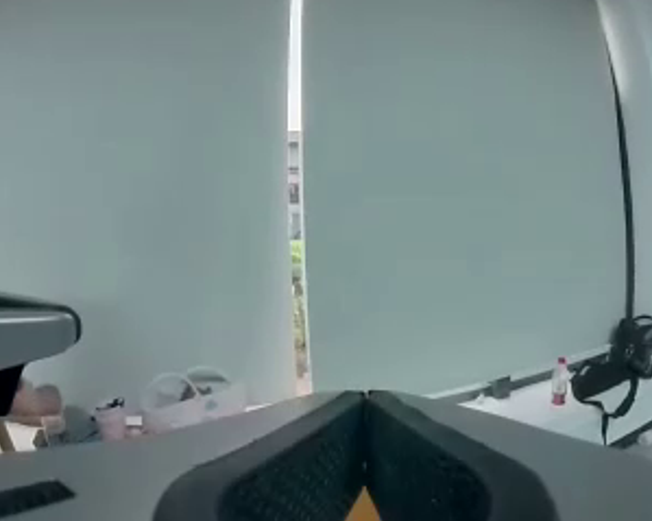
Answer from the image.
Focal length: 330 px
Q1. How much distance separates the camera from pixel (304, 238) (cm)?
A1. 112.0

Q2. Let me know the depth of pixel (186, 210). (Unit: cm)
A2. 111.0

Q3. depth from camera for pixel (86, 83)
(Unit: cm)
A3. 101.7

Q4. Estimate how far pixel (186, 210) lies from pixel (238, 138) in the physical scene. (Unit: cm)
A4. 31.0

